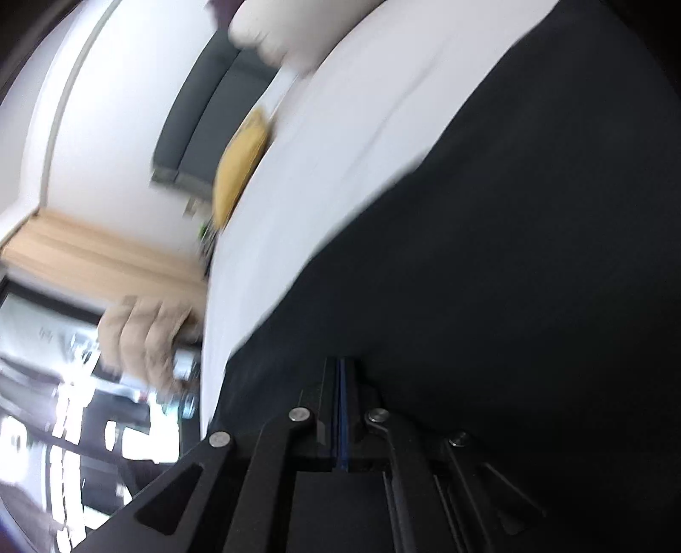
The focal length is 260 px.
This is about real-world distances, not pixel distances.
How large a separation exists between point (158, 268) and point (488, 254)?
81.56 inches

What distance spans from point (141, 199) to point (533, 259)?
2.324 m

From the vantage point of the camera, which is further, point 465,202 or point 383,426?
point 465,202

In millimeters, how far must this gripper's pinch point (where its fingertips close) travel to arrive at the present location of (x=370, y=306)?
40

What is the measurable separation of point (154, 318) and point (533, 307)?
151.8 centimetres

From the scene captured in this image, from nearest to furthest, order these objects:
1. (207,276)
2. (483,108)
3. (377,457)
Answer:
1. (377,457)
2. (483,108)
3. (207,276)

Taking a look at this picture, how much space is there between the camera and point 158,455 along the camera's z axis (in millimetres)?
1783

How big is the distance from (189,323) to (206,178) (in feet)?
3.361

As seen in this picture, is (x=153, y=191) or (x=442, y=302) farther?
(x=153, y=191)

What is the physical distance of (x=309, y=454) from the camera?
7.2cm

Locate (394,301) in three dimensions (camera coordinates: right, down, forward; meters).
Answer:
(0.027, 0.002, 0.136)

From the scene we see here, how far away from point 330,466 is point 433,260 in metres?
0.098

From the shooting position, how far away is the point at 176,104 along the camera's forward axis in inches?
44.81

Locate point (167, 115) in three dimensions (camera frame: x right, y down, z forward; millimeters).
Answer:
(-1249, -1298, 1236)

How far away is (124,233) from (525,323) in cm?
245.9

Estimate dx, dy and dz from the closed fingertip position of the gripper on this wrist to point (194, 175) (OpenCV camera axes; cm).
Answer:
(-104.8, -90.1, 139.8)

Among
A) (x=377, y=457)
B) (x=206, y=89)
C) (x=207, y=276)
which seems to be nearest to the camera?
(x=377, y=457)

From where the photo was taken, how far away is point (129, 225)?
5.209 feet

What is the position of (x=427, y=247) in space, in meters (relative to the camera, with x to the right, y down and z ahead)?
(0.043, -0.025, 0.125)

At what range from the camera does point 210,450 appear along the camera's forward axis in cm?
6.5

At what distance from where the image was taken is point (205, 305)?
64.84 inches

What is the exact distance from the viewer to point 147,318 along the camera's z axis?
112.2cm

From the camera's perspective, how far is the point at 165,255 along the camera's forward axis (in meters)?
1.736

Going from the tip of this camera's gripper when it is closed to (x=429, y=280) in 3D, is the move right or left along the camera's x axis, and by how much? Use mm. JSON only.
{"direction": "right", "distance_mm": 40}

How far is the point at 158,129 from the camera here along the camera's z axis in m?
1.274

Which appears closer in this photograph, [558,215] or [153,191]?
[558,215]

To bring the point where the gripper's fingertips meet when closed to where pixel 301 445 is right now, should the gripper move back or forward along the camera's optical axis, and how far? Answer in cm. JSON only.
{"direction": "back", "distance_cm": 5.4}
